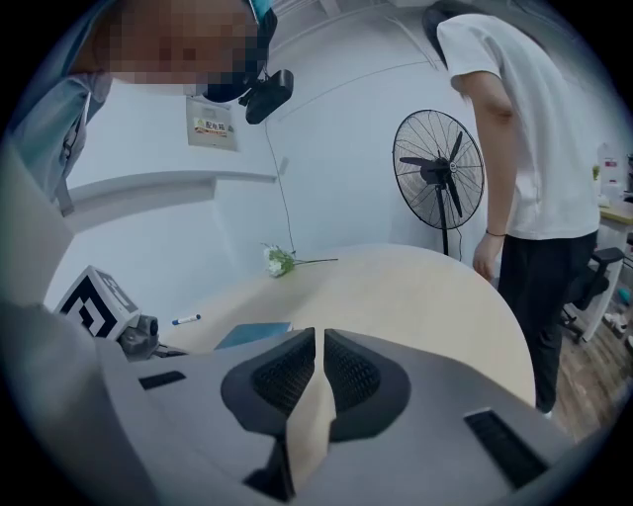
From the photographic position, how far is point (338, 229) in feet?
5.118

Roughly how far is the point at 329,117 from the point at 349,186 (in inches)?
29.64

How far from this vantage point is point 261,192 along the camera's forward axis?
4.418 ft

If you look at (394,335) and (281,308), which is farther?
(281,308)

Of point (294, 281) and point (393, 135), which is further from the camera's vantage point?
point (393, 135)

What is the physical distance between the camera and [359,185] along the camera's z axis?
1.329 metres

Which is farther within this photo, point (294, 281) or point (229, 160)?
point (229, 160)

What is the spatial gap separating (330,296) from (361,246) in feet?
1.466

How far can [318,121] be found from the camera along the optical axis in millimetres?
1233

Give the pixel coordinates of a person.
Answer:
(524, 149)

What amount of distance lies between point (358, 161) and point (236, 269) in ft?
4.750

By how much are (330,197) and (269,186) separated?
0.651 metres

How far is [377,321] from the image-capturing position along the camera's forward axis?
8.86 inches

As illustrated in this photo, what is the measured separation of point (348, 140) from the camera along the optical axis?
3.984 ft

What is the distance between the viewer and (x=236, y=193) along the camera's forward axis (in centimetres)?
110.3

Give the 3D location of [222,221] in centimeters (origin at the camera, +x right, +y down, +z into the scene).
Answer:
(-76.9, -24.7, 104.5)

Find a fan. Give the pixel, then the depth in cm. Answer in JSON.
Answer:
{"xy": [440, 169], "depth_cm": 65.8}

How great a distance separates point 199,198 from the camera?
2.955ft

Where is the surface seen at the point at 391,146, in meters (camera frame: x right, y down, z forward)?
(0.639, -0.952, 1.096)
